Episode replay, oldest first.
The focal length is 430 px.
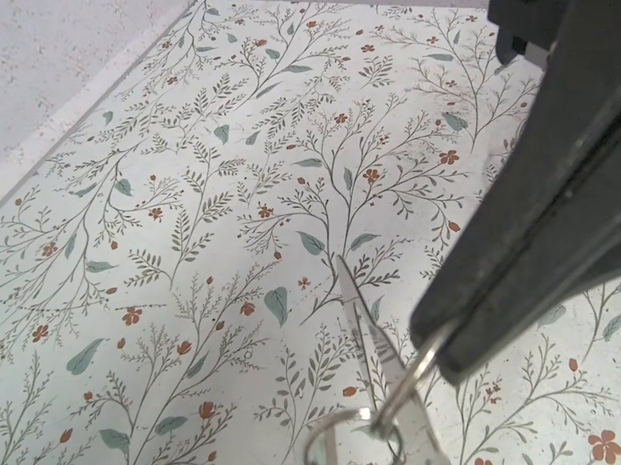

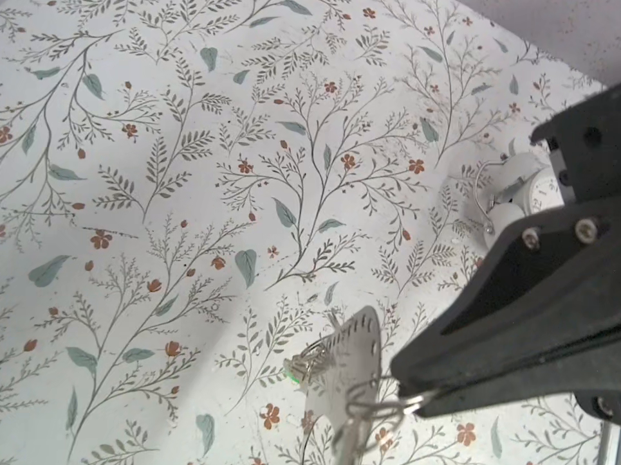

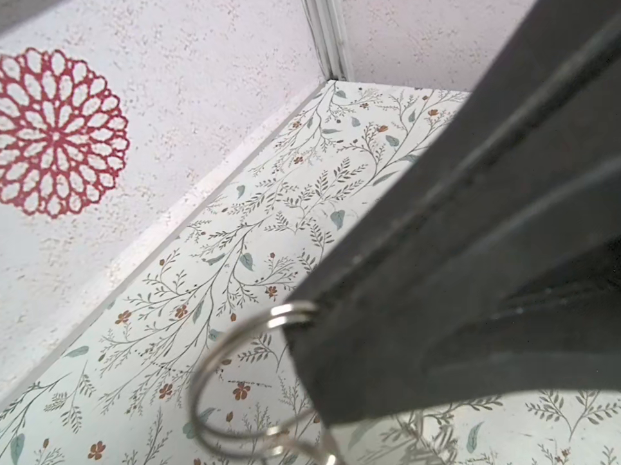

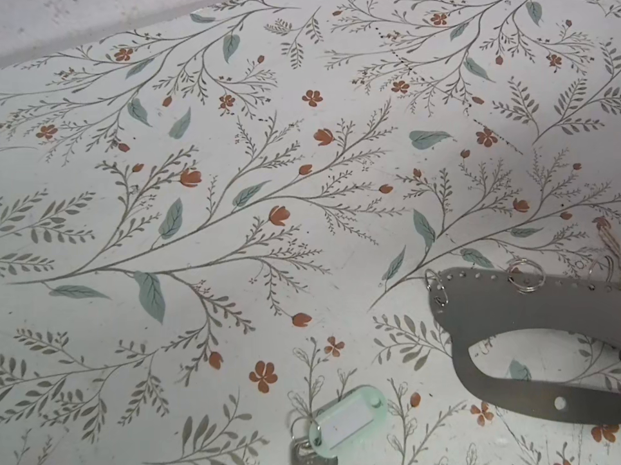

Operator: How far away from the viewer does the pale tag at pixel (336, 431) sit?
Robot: Approx. 9.4 in.
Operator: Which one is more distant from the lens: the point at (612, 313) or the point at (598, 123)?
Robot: The point at (598, 123).
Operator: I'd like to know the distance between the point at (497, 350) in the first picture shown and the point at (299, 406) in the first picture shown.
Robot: Approx. 9.8 in.
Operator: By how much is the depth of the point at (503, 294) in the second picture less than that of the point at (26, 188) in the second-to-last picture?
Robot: 14.0 in.
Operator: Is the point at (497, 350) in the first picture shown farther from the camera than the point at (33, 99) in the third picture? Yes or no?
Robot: No.
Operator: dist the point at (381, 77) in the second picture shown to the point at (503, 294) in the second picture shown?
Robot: Approx. 16.5 in.
